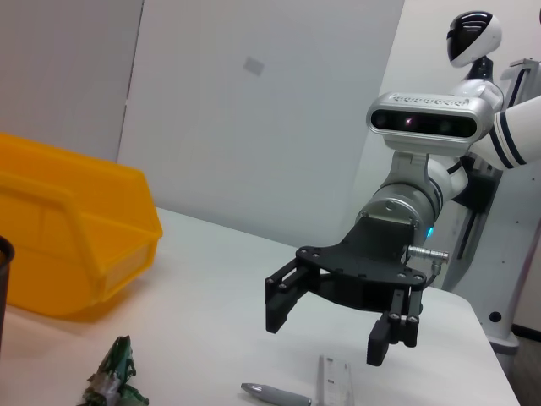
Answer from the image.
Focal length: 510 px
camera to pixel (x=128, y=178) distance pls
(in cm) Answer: Its depth is about 52.6 cm.
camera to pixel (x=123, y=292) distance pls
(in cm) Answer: Its depth is about 52.7 cm.
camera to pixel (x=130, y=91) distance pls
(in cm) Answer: Its depth is about 82.8 cm.
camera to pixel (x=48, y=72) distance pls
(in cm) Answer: Its depth is about 62.3 cm.
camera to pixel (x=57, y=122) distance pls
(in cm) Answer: Its depth is about 66.6 cm.
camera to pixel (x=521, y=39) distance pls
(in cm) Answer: Its depth is about 221.8 cm.
